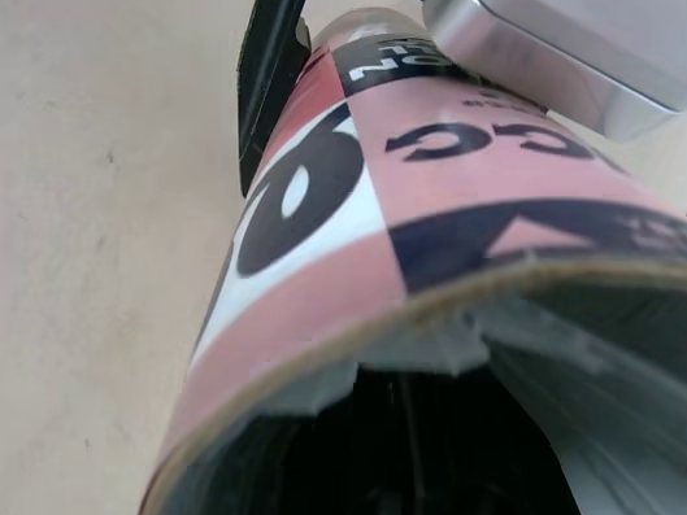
> Give the 3D distance separating the point at [64, 88] and the point at [55, 162].
Approximately 2.4 cm.
> Tell me the distance from the camera to the point at [69, 180].
Approximately 16.1 cm.
> What's the camera's distance to the point at [64, 88]?
Approximately 16.2 cm.
> Estimate the distance between the camera and the point at [55, 162].
Approximately 16.0 cm.
> How far from the camera would you say the point at [70, 151] is?
Approximately 16.2 cm.
> The point at [90, 385] is how far from the camera?
Approximately 15.8 cm.
> The point at [69, 180] to the point at [4, 295], how far?
Approximately 4.0 cm.
